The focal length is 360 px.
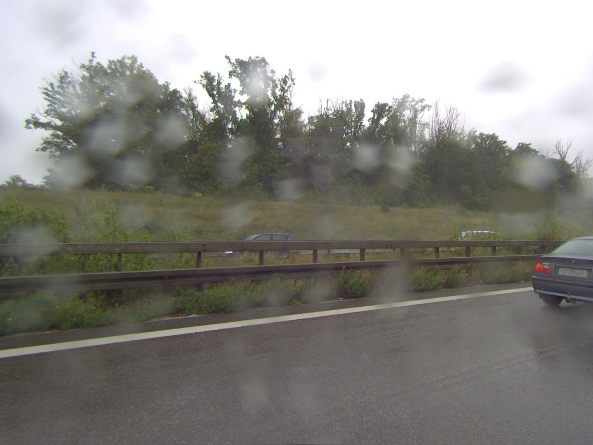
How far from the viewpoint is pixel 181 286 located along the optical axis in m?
7.33

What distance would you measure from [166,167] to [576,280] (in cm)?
4809

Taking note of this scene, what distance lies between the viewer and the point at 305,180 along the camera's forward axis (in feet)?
230

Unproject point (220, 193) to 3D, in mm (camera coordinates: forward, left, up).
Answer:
(41723, 8639, 3150)

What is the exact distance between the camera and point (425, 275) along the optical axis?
9.08 metres

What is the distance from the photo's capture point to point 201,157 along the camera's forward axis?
155ft

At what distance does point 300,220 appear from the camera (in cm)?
3835

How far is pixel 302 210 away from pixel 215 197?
9652 mm

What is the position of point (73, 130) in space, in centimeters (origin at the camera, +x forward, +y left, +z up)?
(3960, 2375, 941)

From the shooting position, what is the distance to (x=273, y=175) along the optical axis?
55893 mm

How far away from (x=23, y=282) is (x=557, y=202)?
22282 mm

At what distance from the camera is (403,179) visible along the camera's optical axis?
68031 millimetres

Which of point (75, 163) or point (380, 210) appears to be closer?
point (75, 163)

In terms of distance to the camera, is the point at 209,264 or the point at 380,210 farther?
the point at 380,210

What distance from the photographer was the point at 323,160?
68.8m

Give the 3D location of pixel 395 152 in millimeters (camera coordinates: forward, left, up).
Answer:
(77440, -21066, 14391)

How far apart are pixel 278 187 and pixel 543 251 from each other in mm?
49934

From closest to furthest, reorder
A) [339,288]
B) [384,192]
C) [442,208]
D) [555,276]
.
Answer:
1. [555,276]
2. [339,288]
3. [442,208]
4. [384,192]

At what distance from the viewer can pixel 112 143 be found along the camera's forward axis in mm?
47504

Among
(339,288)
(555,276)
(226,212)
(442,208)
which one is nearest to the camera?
(555,276)

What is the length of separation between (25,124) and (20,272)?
42.8 metres

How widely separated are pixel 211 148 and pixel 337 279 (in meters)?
44.0
